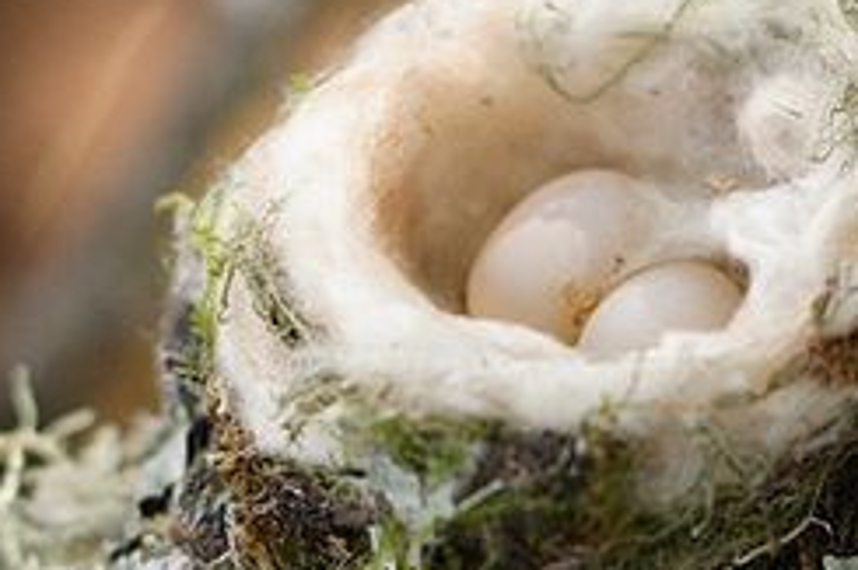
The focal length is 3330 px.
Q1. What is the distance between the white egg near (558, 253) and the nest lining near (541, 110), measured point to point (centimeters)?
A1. 1.0

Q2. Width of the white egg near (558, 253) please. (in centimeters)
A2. 0.7

